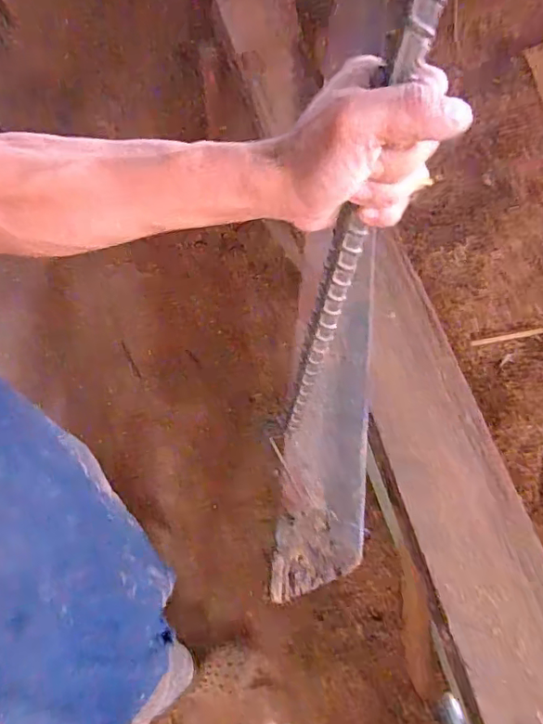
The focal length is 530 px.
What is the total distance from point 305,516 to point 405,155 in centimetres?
39.1

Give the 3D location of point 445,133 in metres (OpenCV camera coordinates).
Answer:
(0.087, -0.117, 0.278)

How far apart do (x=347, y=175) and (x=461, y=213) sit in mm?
923

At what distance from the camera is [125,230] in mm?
342

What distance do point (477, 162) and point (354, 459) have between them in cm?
81.4

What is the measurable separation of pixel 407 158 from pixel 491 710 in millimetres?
545

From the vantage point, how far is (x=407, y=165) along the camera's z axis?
30.5cm

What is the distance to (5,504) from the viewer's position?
33.8 cm

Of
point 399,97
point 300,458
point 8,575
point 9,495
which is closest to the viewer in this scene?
point 399,97

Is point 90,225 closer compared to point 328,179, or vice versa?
point 328,179

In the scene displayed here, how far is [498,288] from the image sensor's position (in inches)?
41.36

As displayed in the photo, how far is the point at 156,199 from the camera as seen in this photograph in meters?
0.323

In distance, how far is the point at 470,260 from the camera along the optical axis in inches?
41.96

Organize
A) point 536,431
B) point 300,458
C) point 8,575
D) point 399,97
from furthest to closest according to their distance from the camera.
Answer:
point 536,431
point 300,458
point 8,575
point 399,97

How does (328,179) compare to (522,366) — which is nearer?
(328,179)

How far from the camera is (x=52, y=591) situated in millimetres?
355

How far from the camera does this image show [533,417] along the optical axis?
37.88 inches

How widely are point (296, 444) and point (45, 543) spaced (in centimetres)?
34.7

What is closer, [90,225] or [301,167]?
[301,167]

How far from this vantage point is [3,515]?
332mm

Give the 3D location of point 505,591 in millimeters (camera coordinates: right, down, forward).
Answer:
(247, 244, 586)

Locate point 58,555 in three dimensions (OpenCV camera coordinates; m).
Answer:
(-0.152, 0.136, 0.369)

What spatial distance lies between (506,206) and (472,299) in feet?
0.701
